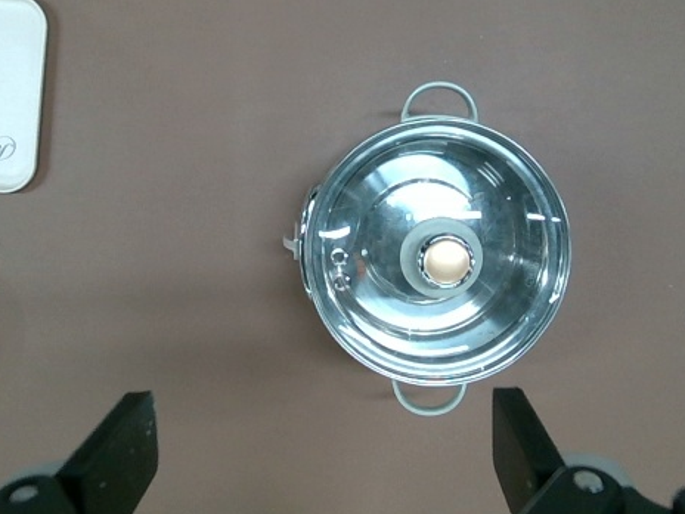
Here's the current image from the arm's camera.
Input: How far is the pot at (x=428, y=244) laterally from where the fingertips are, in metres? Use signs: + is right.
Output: 0.068
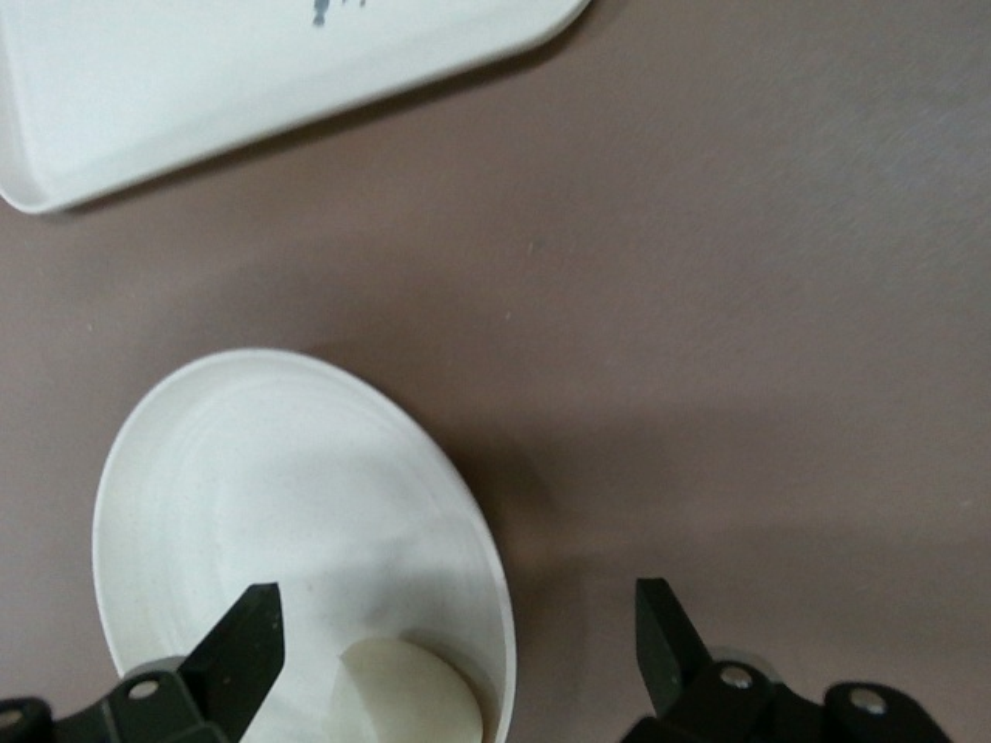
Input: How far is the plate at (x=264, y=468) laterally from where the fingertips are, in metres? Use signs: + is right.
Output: -0.080
